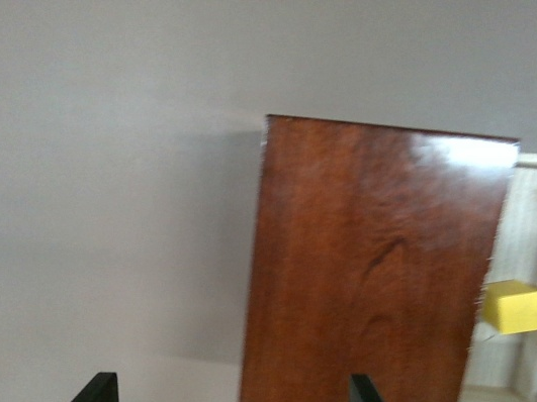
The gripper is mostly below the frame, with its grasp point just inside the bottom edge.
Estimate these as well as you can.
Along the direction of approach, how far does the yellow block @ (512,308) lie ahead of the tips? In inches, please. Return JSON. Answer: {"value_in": 11.8}
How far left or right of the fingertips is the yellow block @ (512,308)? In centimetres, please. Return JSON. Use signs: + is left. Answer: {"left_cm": -31.4}
